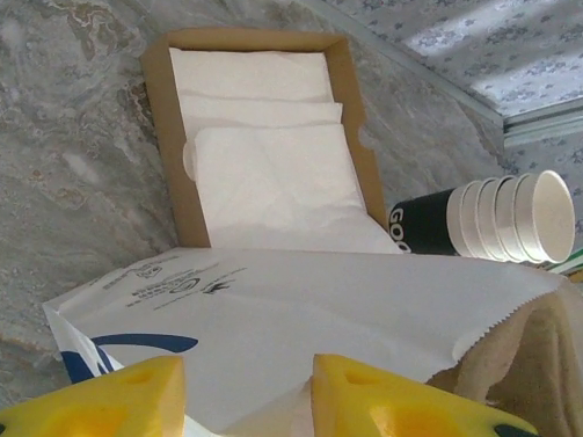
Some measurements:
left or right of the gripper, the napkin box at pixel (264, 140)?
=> Confirmed: right.
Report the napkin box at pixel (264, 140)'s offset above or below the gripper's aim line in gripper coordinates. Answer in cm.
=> Move the gripper 5.5 cm down.
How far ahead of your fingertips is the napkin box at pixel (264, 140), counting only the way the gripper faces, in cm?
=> Looks like 34.8 cm.
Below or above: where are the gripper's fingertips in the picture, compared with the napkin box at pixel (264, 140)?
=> The gripper's fingertips appear below the napkin box at pixel (264, 140) in the picture.
